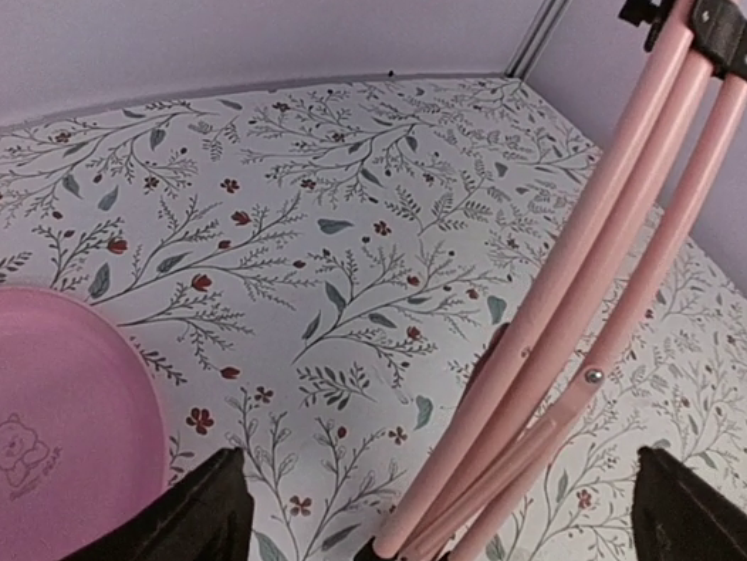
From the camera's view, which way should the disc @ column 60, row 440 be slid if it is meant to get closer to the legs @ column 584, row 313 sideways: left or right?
Right.
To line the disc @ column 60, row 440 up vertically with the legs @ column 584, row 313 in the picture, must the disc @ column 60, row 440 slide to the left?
No.
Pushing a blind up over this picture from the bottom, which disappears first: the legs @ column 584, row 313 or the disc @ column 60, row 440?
The disc.
